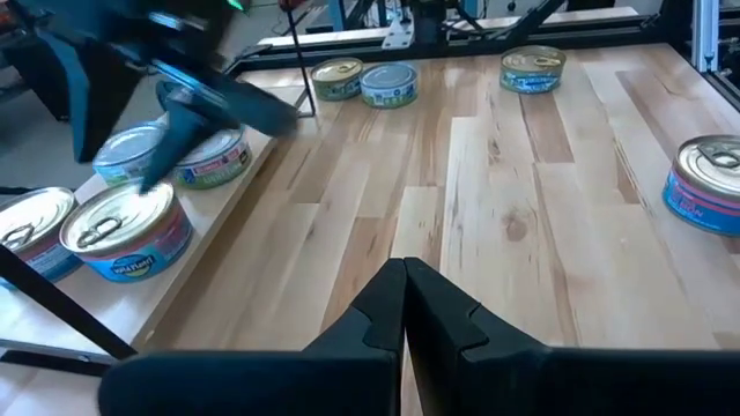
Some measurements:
Checking: how far is the short round silver-lidded tuna tin seen at <389, 80> from the silver-lidded can seen at <121, 161>? A rough figure will do. Say it as you would aloud.
Answer: Fourteen inches.
What is the depth value of the short round silver-lidded tuna tin seen at <389, 80>? A rough figure will do. Say it as you would aloud.
Answer: Twenty-one inches.
How about the short round silver-lidded tuna tin seen at <389, 80>, does it exceed 4.3 inches across?
Answer: Nope.
What distance is the silver-lidded can seen at <121, 161> from the camera at? A rough figure will do. Say it as you would aloud.
Answer: Fifteen inches.
